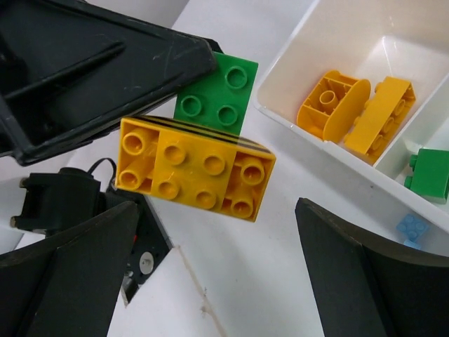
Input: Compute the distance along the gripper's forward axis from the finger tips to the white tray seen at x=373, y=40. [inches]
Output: Estimated 6.8 inches.
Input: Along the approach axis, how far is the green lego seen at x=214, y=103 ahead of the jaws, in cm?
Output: 1.8 centimeters more.
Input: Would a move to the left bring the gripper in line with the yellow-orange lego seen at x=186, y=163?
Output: Yep
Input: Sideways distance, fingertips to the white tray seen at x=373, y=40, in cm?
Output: Just about 14.2 centimeters to the right.
